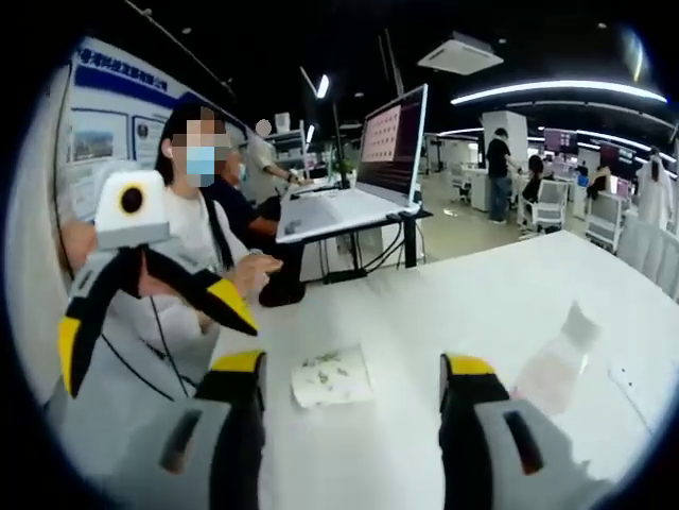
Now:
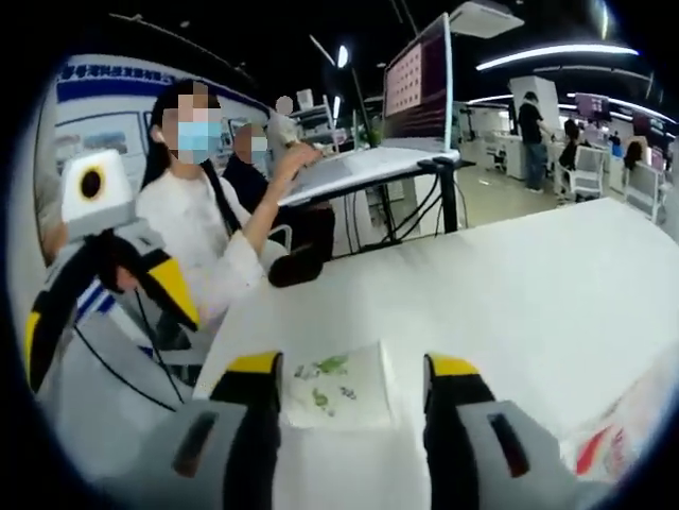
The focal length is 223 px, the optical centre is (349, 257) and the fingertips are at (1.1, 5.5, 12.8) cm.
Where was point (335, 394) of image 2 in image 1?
[334, 374]
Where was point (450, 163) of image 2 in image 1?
[412, 216]
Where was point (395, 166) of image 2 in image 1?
[366, 216]
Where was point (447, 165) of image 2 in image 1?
[409, 218]
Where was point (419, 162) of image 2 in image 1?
[387, 215]
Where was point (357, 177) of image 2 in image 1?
[337, 225]
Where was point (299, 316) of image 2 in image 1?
[289, 330]
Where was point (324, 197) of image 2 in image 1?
[311, 238]
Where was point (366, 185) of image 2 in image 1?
[345, 231]
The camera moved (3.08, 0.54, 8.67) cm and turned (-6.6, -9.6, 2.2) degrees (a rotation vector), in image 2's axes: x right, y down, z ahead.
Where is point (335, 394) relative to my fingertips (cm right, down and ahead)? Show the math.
Match in image 1: (334, 374)
Lens distortion: significant, but it mostly cancels in the depth
Without the rotation = (334, 374) rotated by (6.6, 9.6, -2.2) degrees = (375, 343)
Parallax in y = 343 − 394 = -51 px
Pixels from centre = 343 − 257 = 86 px
Depth = (focal length × move down − pixels from centre × move ahead) / parallax = (223 × 0.54 − 86 × 8.67) / (-51) = (120.42 − 745.62) / (-51) = -625.2 / (-51) = 12.3 cm
Right of the camera ≈ -0.9 cm
Down from the camera ≈ 8.7 cm
From the fingertips = (right, down, depth) − fingertips = (-0.9, 8.7, 12.3) − (1.1, 5.5, 12.8) = (-2.0, 3.2, -0.5) cm
If I closed now, would that point be between the fingertips? no
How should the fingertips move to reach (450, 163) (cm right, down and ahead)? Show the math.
Match in image 1: (412, 216)
Lens distortion: too large to triangulate
Depth by eye ≈ 24.1 cm
Right of the camera ≈ 12.7 cm
Down from the camera ≈ -11.9 cm
From the fingertips = (right, down, depth) − fingertips = (12.7, -11.9, 24.1) − (1.1, 5.5, 12.8) = (11.6, -17.4, 11.3) cm
If I closed now, would that point be between the fingertips? no
